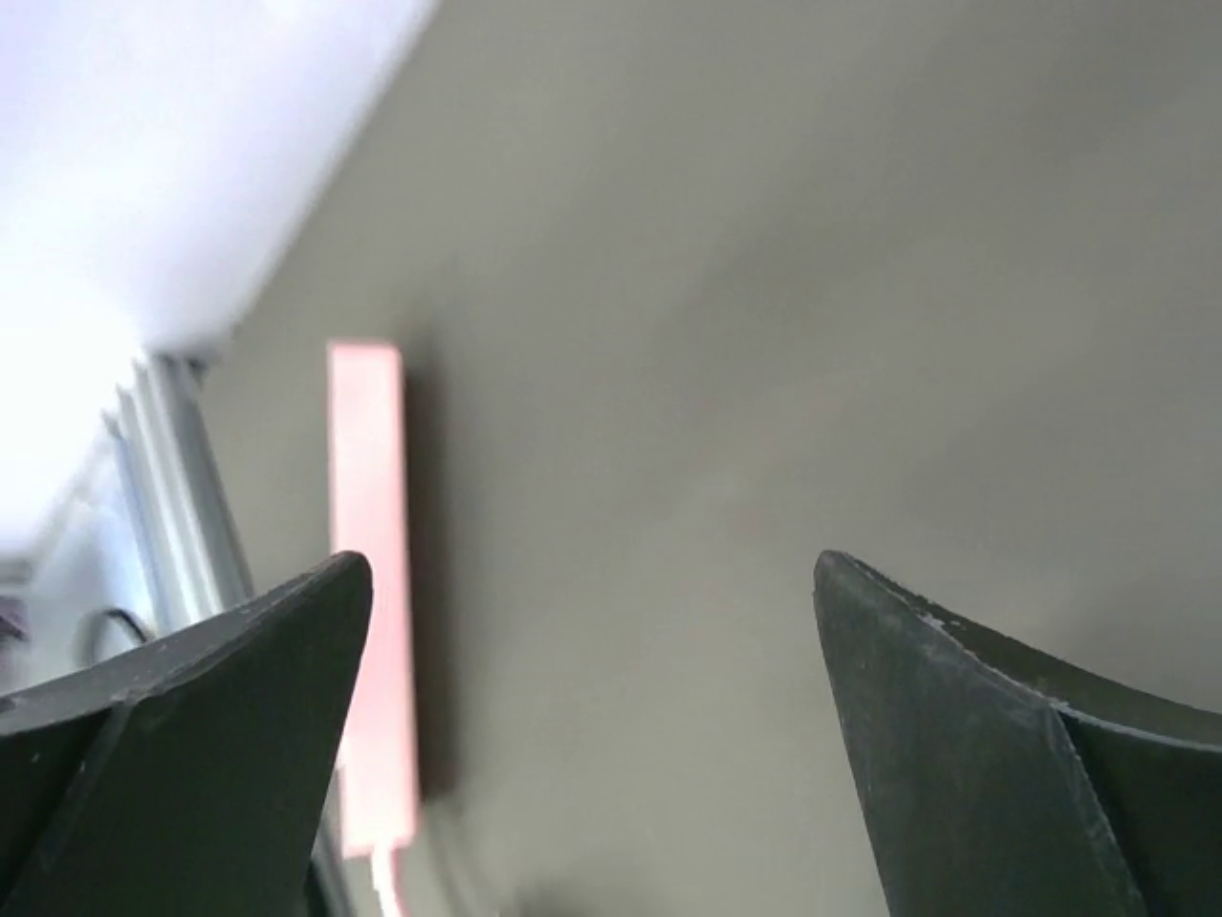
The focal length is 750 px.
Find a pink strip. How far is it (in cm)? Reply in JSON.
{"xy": [379, 791], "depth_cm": 28.8}
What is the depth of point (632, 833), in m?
0.253
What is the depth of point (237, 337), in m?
0.438
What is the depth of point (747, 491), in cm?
23.3
